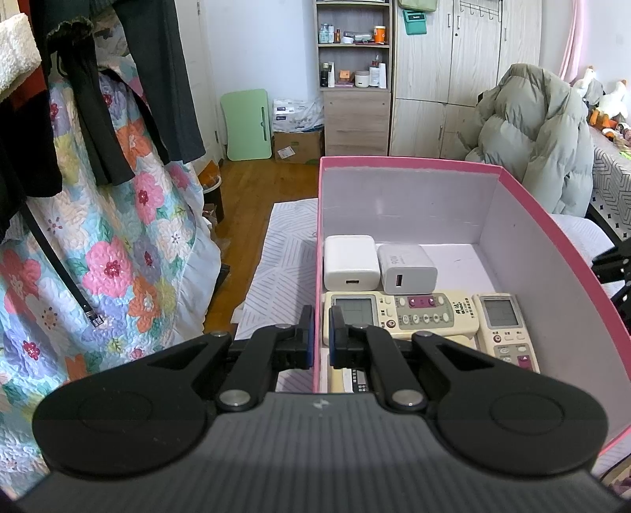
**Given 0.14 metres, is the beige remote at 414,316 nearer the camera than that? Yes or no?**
No.

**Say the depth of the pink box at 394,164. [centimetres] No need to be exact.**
28 centimetres.

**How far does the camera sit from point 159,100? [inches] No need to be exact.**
25 inches.

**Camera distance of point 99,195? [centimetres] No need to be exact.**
58 centimetres.

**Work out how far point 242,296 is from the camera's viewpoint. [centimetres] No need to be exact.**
122 centimetres.

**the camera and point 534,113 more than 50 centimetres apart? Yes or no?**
Yes.

